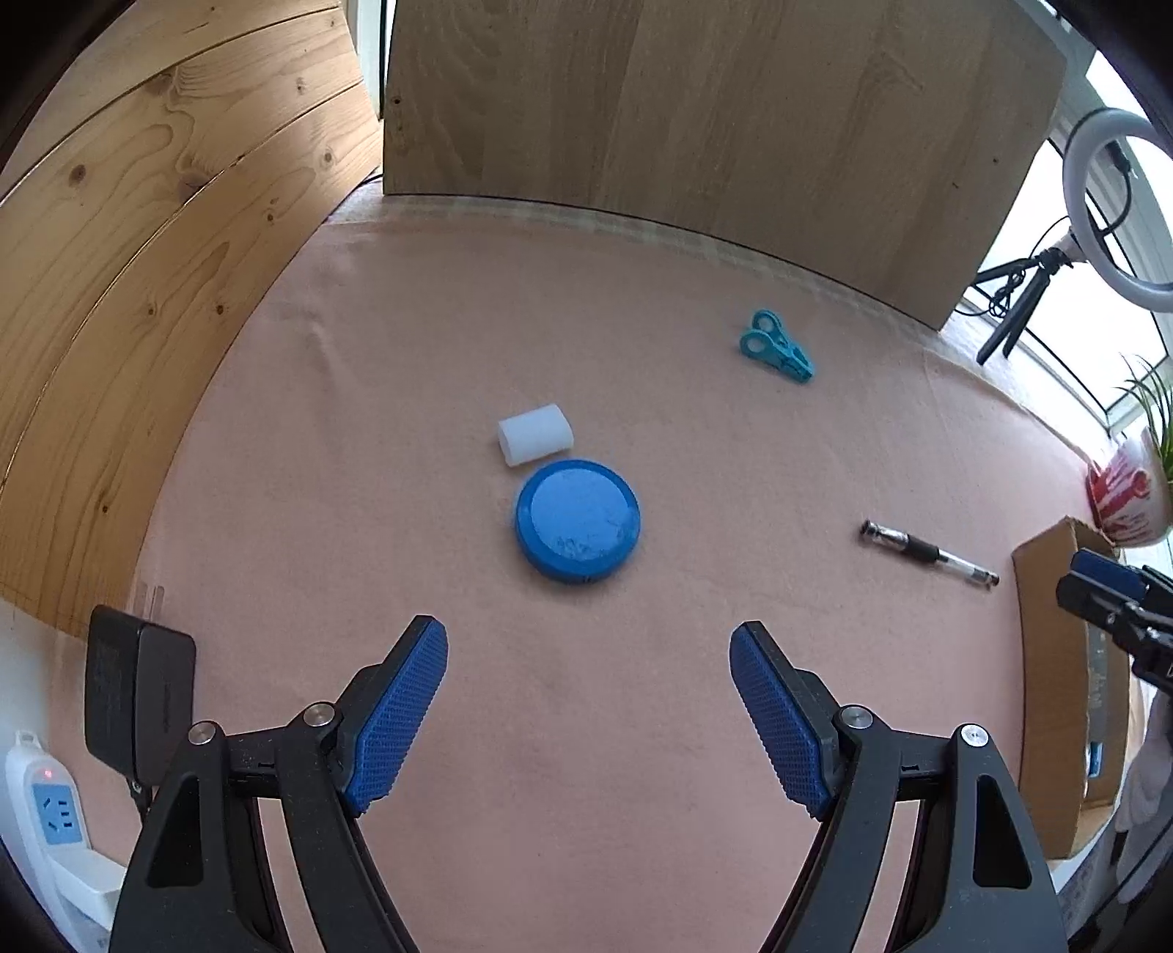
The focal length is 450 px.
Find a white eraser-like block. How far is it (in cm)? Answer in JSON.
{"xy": [536, 433], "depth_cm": 18.9}
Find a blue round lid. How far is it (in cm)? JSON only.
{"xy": [578, 521], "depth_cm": 17.5}
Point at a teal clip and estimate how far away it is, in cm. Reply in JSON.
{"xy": [776, 358], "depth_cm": 24.7}
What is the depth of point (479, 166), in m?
0.27
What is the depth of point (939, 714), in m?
0.18
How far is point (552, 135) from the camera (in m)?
0.25
